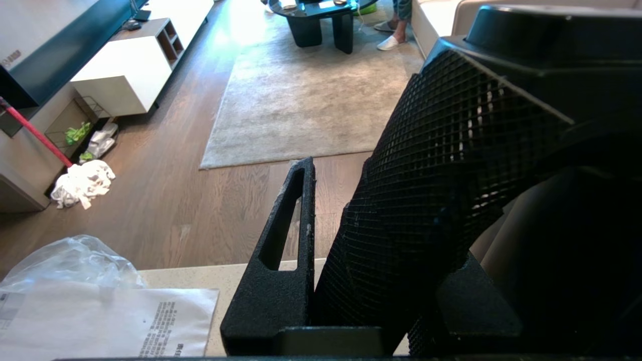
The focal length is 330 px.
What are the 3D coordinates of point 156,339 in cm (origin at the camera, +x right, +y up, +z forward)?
(-26.0, -24.8, 50.7)

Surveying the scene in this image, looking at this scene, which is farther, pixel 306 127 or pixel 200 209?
pixel 306 127

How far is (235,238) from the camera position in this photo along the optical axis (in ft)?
5.48

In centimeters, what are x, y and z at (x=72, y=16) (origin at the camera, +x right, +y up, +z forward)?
(-178.0, 119.8, 229.8)

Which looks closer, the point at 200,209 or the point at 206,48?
the point at 200,209

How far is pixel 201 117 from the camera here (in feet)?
7.92

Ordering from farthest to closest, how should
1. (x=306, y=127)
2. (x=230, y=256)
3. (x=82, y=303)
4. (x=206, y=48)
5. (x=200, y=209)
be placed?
(x=206, y=48), (x=306, y=127), (x=200, y=209), (x=230, y=256), (x=82, y=303)

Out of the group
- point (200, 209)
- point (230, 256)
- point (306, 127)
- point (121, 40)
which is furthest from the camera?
point (121, 40)

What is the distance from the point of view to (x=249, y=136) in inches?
86.36

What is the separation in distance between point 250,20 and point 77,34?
1.65 m

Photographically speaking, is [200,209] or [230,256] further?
[200,209]

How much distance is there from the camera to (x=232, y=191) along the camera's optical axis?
6.188ft

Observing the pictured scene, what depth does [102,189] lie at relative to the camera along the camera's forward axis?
80.38 inches

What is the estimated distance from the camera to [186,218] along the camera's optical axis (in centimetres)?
180.5

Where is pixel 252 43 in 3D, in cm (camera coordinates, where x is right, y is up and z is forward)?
(-66.2, 134.8, 310.4)

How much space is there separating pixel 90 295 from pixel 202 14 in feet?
11.69

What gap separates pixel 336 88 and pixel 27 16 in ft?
6.60

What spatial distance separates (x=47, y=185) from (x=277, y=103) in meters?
1.59

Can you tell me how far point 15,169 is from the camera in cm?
187.1

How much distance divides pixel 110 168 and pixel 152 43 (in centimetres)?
105.6

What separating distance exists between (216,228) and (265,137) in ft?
2.41

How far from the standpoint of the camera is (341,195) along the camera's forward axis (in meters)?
1.76

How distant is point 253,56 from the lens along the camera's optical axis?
115.02 inches
